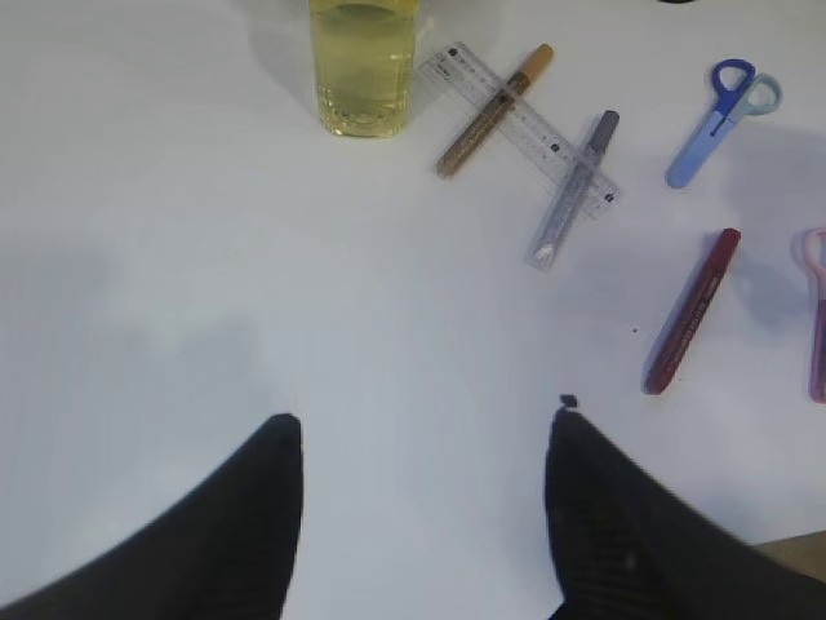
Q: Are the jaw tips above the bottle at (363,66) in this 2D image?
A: No.
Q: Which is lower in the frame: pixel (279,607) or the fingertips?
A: Pixel (279,607) is lower in the frame.
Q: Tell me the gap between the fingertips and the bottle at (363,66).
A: About 296 mm straight-line.
